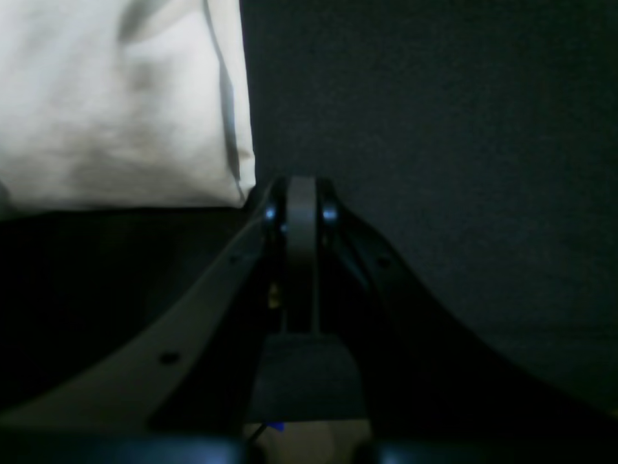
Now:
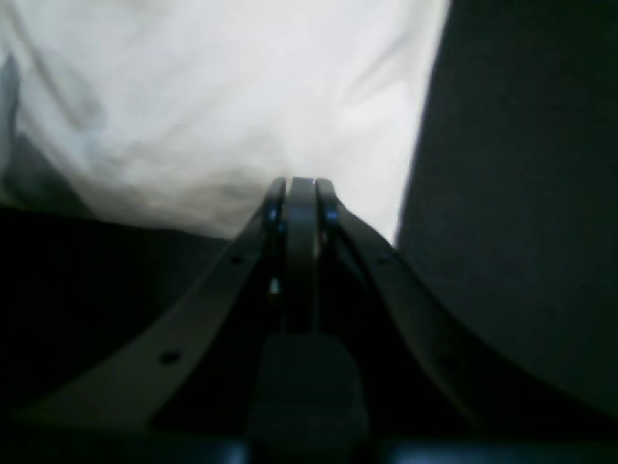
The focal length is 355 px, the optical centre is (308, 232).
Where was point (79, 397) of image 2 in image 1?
on the gripper
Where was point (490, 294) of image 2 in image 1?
[369, 205]
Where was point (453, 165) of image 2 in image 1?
[295, 91]
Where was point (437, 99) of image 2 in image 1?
[262, 32]
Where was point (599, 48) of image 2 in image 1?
out of view
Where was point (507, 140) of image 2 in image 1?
[338, 53]
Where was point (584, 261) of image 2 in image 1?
[447, 148]
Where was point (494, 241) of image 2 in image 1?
[357, 152]
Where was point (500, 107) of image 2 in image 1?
[321, 23]
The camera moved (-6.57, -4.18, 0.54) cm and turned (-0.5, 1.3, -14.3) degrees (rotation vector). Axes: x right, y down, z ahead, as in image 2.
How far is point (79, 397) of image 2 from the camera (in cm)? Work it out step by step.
In image 1: it moves with the camera, so can't triangulate
Depth ≈ 5.0 cm
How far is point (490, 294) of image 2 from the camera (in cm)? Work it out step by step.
In image 1: (369, 205)
Lens distortion: small
With the camera's turn undone = (369, 205) rotated by (0.5, -1.3, 14.3) degrees = (366, 217)
Parallax in x = 366 - 490 = -124 px
Pixels from centre = 366 - 308 = 58 px
Depth = (focal length × move right - pixels from centre × move ahead) / parallax = (355 × (-6.57) - 58 × 0.54) / (-124) = (-2332.35 - 31.32) / (-124) = -2363.67 / (-124) = 19.1 cm
